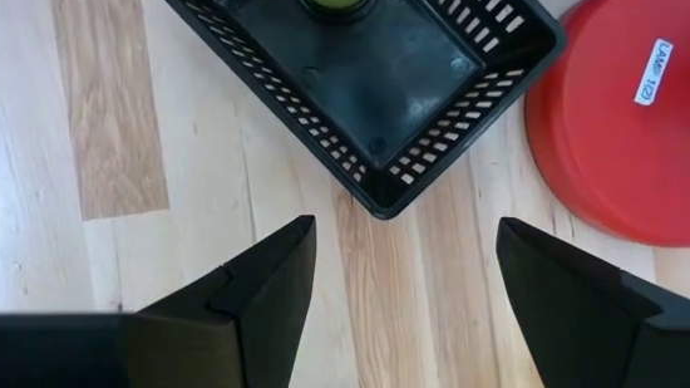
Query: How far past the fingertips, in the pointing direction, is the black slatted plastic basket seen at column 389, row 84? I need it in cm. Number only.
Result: 12.7
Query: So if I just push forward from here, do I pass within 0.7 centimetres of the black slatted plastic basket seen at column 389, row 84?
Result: No.
